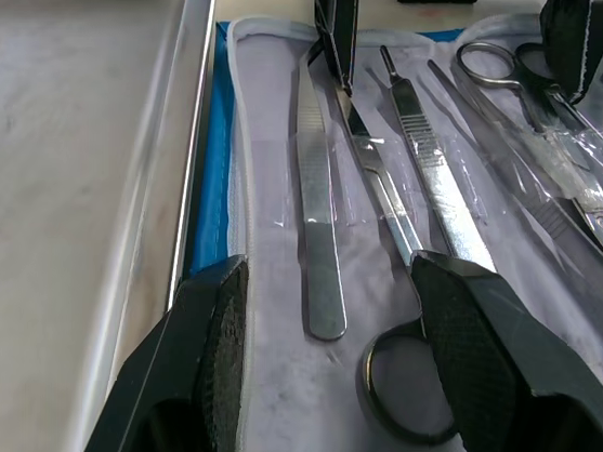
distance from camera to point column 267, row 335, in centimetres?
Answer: It's 9.8 centimetres away.
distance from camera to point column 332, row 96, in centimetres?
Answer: It's 14.5 centimetres away.
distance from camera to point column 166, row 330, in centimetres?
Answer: It's 6.7 centimetres away.
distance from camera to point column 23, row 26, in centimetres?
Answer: It's 21.0 centimetres away.
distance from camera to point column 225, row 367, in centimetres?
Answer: It's 7.3 centimetres away.
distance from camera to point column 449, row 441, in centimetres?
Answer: It's 8.2 centimetres away.
